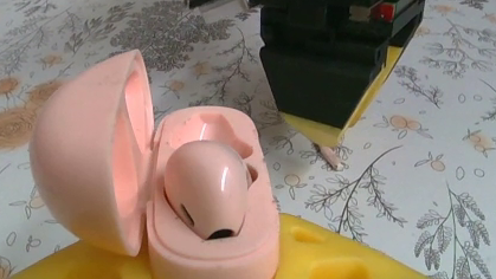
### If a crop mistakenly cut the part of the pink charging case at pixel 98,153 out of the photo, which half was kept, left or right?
right

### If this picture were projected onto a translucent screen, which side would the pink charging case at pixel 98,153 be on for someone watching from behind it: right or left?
right

